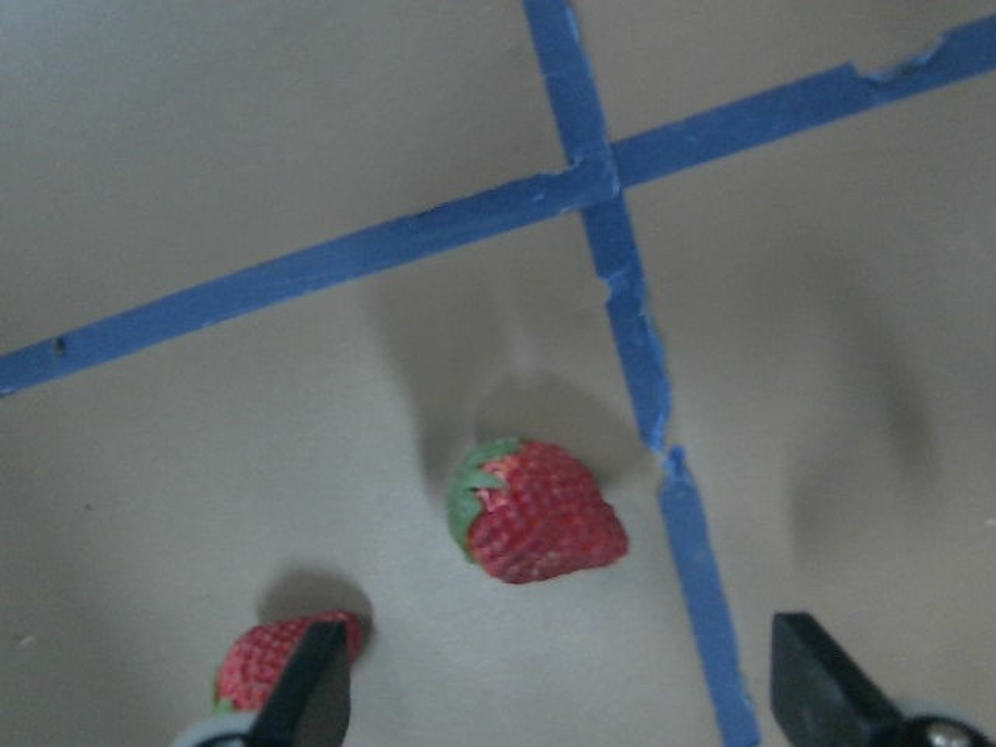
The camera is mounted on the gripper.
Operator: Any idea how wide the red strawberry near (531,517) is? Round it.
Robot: 0.03 metres
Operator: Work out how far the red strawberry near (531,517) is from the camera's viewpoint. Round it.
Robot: 0.15 metres
